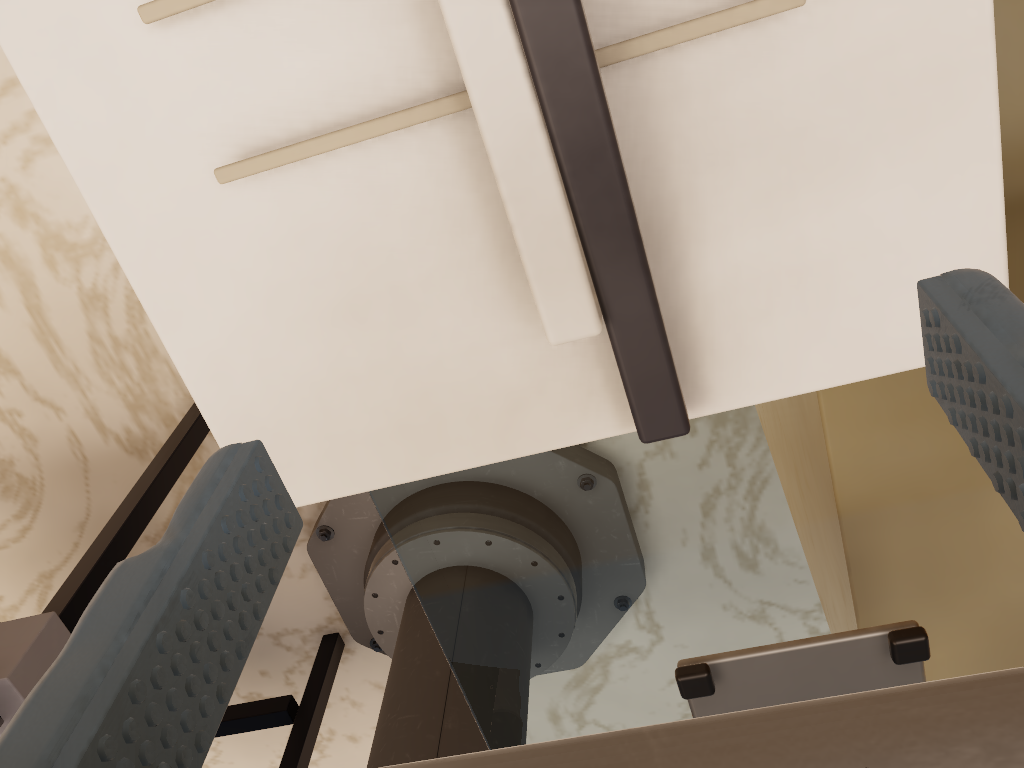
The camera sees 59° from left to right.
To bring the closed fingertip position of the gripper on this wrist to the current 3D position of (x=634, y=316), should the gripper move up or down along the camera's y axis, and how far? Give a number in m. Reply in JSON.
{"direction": "up", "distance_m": 0.021}

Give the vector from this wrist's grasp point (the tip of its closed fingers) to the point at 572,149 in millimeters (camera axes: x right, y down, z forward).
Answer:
(2, -56, 44)

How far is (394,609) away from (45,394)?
55.7 cm

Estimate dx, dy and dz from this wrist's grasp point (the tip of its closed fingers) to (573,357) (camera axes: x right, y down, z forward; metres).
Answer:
(0.005, -0.012, 0.091)

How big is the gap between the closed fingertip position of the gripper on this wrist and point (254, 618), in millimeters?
62

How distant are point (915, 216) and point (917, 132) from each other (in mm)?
21

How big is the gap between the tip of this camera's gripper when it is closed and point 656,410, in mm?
87

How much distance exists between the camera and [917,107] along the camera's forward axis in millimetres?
208

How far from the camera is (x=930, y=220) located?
22.0 cm

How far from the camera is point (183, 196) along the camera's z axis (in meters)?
0.229

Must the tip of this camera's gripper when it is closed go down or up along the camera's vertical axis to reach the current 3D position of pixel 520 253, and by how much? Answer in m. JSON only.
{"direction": "up", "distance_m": 0.035}

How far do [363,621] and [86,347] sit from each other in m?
0.544

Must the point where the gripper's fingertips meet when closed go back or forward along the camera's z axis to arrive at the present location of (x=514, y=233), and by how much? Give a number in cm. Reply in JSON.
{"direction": "forward", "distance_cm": 5.4}

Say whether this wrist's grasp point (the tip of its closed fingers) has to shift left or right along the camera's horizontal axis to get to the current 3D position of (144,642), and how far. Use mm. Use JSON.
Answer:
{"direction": "left", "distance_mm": 59}

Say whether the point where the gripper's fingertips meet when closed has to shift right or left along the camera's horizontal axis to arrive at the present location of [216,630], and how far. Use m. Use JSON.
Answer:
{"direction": "left", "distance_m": 0.055}

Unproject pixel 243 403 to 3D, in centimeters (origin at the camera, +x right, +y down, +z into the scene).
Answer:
(-7.7, 0.6, 25.9)

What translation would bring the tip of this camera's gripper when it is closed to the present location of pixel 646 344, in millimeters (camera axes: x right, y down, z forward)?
(22, -15, 71)

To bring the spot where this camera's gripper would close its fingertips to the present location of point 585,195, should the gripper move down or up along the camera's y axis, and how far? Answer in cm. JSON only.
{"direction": "up", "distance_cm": 4.7}

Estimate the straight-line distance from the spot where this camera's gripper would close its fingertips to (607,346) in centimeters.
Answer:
9.1

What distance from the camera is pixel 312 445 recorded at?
0.868 ft
